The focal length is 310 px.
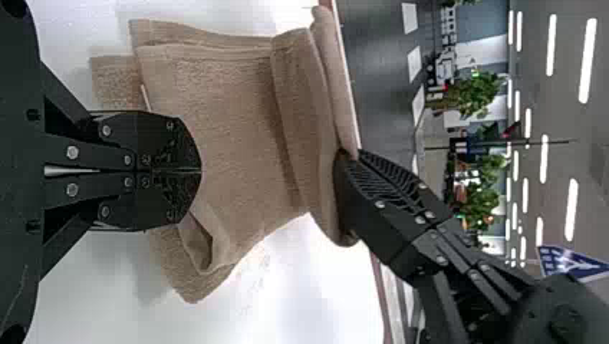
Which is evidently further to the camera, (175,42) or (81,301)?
(175,42)

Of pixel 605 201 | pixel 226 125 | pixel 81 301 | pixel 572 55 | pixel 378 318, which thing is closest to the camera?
pixel 81 301

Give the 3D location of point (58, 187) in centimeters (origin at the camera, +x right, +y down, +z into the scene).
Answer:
(-8.1, 0.5, 10.1)

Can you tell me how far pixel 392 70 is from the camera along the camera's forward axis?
4.752 meters

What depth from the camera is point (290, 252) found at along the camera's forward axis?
0.377 metres

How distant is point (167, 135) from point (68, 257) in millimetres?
90

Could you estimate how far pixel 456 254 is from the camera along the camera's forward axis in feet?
0.568

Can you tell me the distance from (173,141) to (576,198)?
7132mm

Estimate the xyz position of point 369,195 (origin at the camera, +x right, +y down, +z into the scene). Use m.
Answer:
(0.040, 0.015, 0.190)

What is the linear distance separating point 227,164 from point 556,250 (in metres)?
3.536

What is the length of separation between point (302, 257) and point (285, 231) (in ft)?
0.181

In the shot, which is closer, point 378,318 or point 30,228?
point 30,228

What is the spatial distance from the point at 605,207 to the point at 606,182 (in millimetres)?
354

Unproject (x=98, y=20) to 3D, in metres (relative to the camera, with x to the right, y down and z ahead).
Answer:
(-0.124, -0.091, 0.185)

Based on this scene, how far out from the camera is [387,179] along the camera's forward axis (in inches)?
8.21

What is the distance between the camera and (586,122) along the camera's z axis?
4.901 meters

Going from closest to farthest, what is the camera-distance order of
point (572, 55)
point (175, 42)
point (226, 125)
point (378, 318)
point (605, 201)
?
point (175, 42), point (226, 125), point (378, 318), point (605, 201), point (572, 55)

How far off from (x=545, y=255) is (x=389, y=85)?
9.446 ft

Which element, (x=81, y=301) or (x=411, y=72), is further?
(x=411, y=72)

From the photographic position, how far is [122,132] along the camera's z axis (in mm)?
129

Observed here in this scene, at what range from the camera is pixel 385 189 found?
0.650 ft

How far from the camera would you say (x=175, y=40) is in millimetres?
205

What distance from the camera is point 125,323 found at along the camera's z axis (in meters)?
0.195
